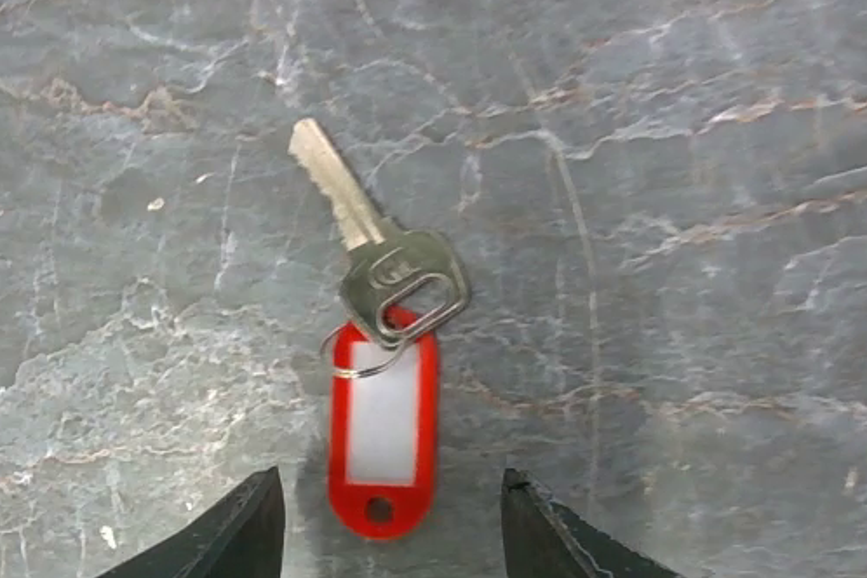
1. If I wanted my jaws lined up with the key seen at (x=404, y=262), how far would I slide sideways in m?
It's 0.003m right.
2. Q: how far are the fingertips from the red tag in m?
Something like 0.019m.
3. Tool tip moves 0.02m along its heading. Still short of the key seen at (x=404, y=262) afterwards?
Yep.
